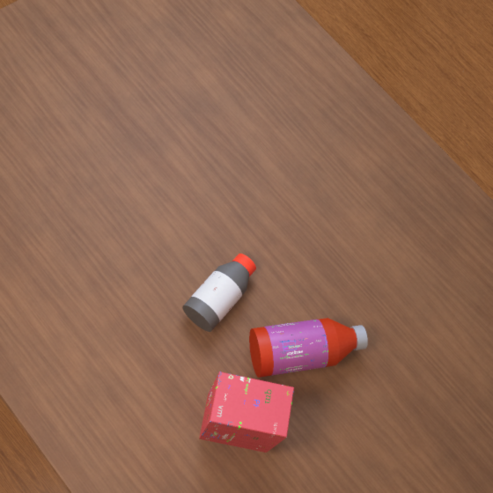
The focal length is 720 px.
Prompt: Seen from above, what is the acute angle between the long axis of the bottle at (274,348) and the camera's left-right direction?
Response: 11°

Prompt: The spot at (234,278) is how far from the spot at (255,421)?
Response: 0.20 meters

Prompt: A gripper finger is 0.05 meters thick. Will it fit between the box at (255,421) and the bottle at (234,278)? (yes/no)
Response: yes

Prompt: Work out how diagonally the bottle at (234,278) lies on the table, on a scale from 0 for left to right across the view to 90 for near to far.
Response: 52°

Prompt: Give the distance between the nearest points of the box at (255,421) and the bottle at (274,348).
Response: 0.03 meters

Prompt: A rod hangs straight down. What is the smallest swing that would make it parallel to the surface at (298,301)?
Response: 90°

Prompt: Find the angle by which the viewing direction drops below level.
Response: 65°

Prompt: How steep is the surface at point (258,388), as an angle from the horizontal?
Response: 0°

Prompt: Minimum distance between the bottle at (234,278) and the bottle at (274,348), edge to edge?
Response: 0.04 meters

